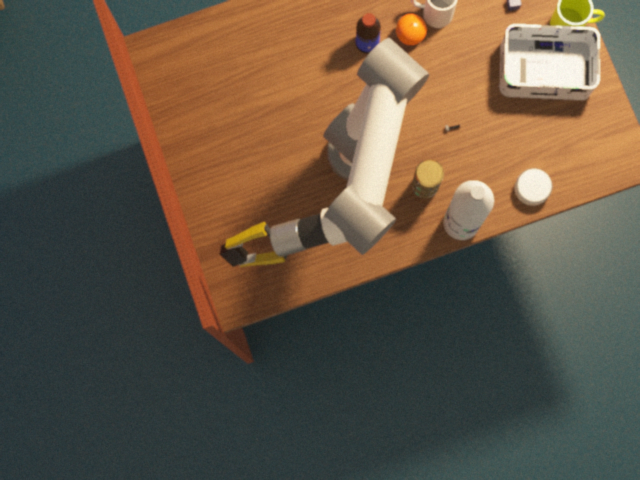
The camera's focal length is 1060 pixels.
What is the direct line distance between the bin at [549, 62] and the can at [427, 178], in meters?

0.47 m.

camera to pixel [447, 347] distance pls
Report lengths in meters.

3.32 m.

Is it the bin at [549, 62] or pixel [365, 388] that's closer to the camera?

The bin at [549, 62].

Of the two, pixel [404, 95] and pixel [346, 172], which one is farther back?

Pixel [346, 172].

Work out how far pixel [193, 429] is from the camera's viewpoint. Report lengths in meters.

3.29 m.

For this photo, is the bottle at [367, 33] or pixel [75, 234] closer to the camera?

The bottle at [367, 33].

Work out how far the can at [427, 178] is from the camera's viewpoint. Report lengths in meters.

2.43 m.

What's the depth of pixel [564, 57] in this frame, in meters?

2.60 m.

